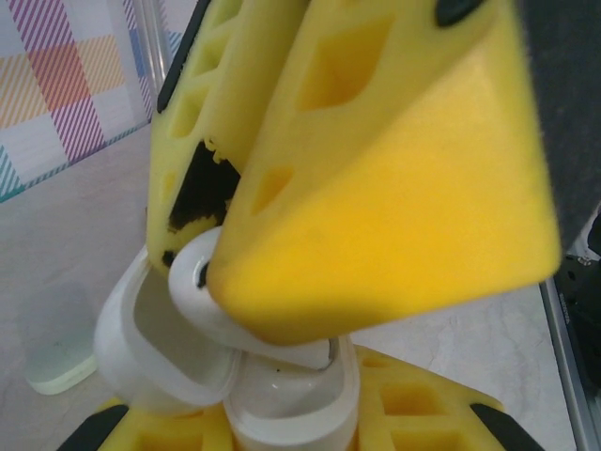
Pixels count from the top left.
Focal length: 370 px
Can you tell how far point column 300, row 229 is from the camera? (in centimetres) 3.5
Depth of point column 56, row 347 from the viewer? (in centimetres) 30.7
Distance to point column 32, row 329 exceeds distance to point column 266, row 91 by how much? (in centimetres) 29.0
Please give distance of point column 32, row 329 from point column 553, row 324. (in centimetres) 52.7
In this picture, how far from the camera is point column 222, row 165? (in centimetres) 5.8
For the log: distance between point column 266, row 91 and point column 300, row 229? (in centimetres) 3.6
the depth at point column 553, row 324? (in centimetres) 38.5
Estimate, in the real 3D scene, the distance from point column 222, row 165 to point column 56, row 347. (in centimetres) 33.2
